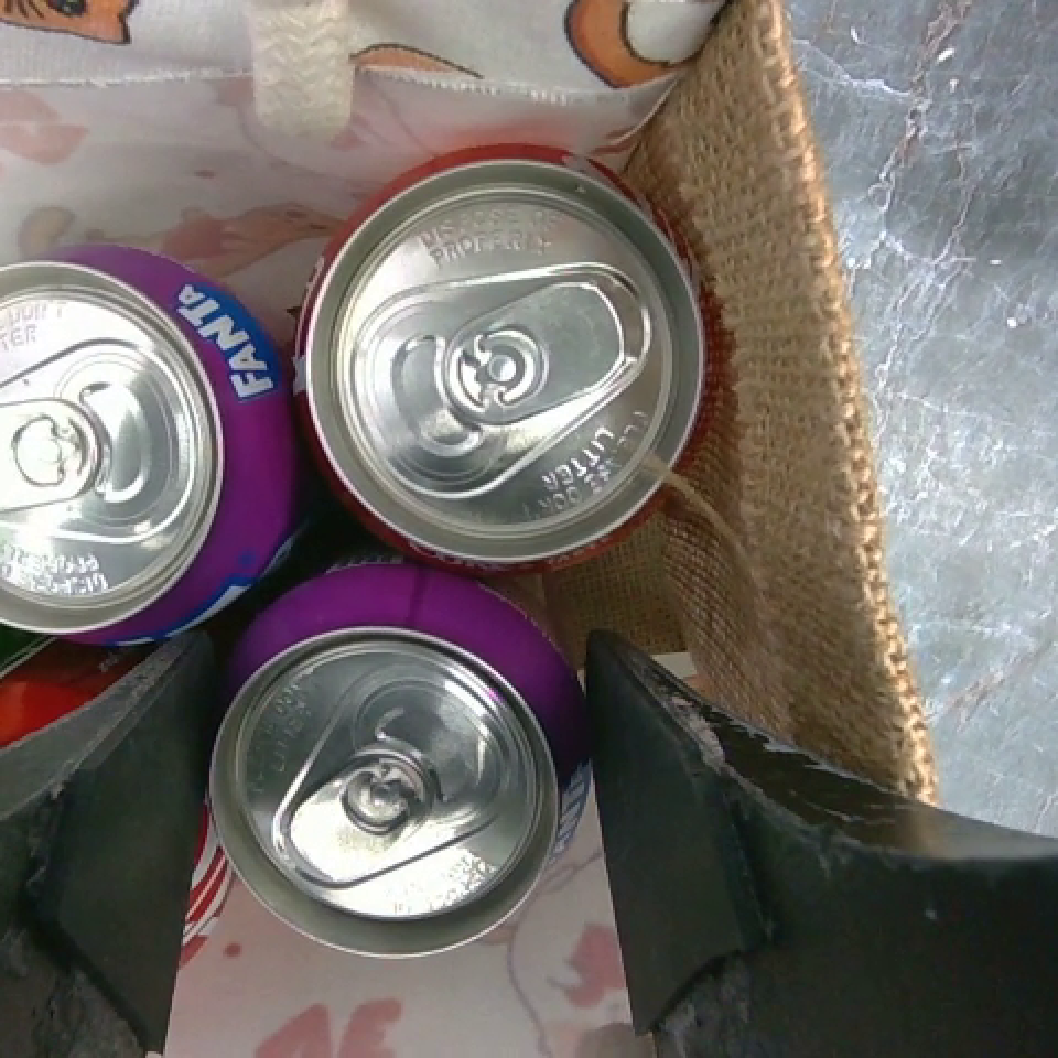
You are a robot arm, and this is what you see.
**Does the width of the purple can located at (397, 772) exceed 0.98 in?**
yes

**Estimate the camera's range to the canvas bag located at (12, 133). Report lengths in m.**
0.131 m, roughly.

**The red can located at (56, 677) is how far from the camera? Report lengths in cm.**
The depth is 14.6 cm.

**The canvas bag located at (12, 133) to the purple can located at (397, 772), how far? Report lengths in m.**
Around 0.114 m.

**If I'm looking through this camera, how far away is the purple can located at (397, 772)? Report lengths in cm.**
Roughly 12.8 cm from the viewpoint.

